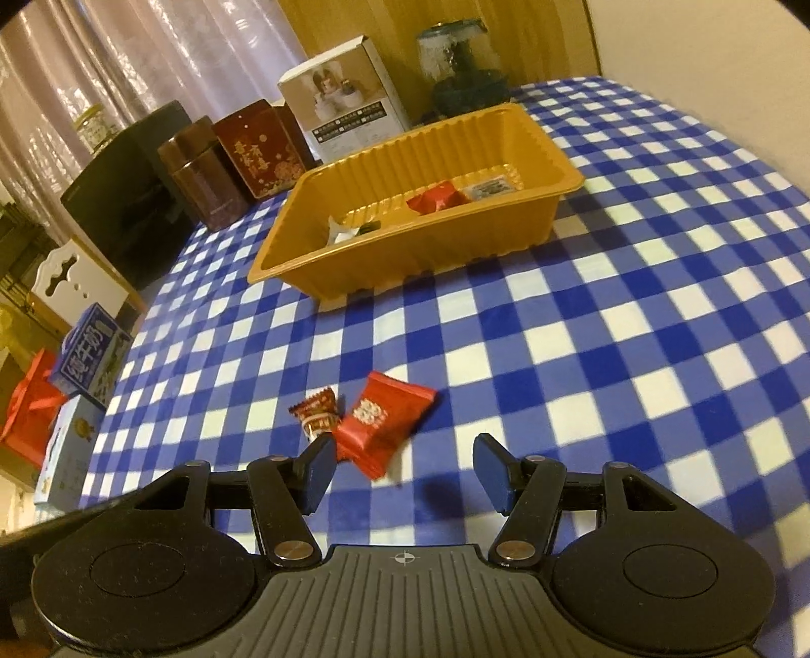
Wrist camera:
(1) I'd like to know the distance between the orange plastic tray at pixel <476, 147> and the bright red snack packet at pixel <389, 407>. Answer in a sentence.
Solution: Going straight from the orange plastic tray at pixel <476, 147> to the bright red snack packet at pixel <389, 407> covers 31.3 cm.
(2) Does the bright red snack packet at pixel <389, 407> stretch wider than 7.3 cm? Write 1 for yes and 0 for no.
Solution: 0
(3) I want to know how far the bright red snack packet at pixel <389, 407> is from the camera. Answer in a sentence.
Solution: The range from the camera to the bright red snack packet at pixel <389, 407> is 22.0 cm.
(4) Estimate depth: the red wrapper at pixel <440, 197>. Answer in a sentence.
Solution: The camera depth at the red wrapper at pixel <440, 197> is 32.0 cm.
